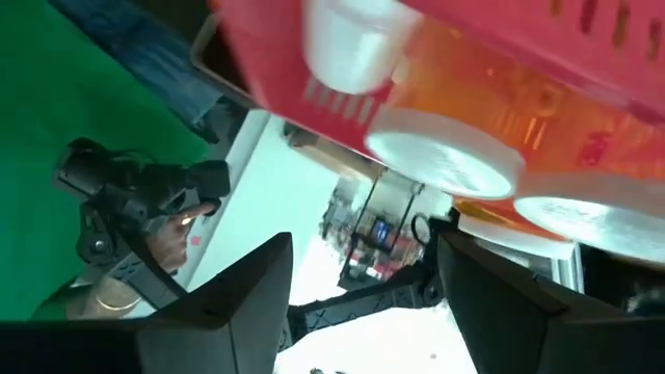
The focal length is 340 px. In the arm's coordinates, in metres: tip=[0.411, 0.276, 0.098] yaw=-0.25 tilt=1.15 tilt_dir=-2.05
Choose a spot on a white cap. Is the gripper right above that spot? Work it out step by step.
White cap: at (434, 149)
Where the gripper would land: (408, 169)
Error right in the picture ~ 0.001 m
Error up in the picture ~ 0.026 m
Picture right, in the arm's axes = (cos(yaw), sin(yaw)) = (cos(-0.25), sin(-0.25)) = (0.969, -0.247)
Picture up, in the arm's axes = (-sin(yaw), cos(yaw)) = (0.247, 0.969)
Move = error right * picture right + error up * picture up = 0.001 * (0.969, -0.247) + 0.026 * (0.247, 0.969) = (0.007, 0.025) m
New position = tip + move = (0.411, 0.276) + (0.007, 0.025) = (0.418, 0.301) m
Distance to move = sqrt(0.007**2 + 0.025**2) = 0.026 m
Lined up (within 0.02 m)? 0.026 >= 0.02, so no
